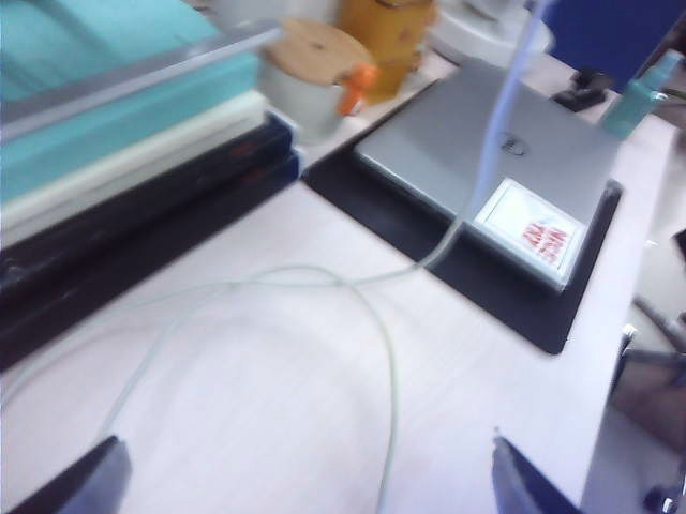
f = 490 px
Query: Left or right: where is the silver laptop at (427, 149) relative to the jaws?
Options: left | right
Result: right
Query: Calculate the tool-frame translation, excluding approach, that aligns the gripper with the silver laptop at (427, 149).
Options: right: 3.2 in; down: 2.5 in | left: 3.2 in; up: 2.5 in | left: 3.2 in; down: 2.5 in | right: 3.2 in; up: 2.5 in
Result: right: 3.2 in; down: 2.5 in
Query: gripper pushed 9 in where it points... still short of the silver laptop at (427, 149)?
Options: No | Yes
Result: Yes
